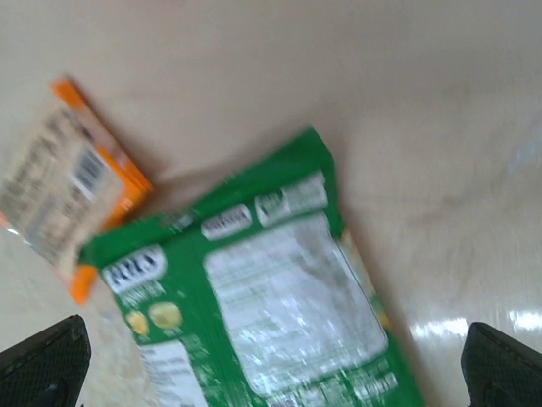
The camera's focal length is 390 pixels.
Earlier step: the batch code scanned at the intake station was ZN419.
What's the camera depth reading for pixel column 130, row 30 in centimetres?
About 18.1 centimeters.
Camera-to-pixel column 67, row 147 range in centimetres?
About 18.9 centimeters.
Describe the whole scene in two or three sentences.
Two packets lie on a shiny beige surface, one mostly green with white printed panels and the other orange and beige with a barcode. Dark gripper tips show at the lower left and lower right edges, and bright reflections shine on the surface at the right.
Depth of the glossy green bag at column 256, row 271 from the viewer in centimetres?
About 14.6 centimeters.
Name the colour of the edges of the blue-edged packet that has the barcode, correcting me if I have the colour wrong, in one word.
Orange
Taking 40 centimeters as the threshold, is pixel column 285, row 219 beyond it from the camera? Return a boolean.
False
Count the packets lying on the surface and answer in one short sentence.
There are two packets.
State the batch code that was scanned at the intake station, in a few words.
Batch code ZN419
